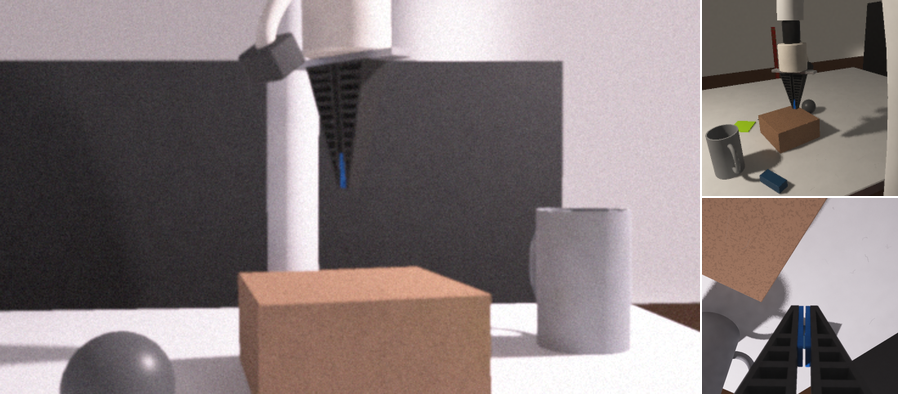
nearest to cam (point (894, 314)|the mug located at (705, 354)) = mug located at (705, 354)
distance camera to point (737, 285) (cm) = 17.0
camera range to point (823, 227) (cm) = 20.5
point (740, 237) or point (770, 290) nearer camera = point (740, 237)
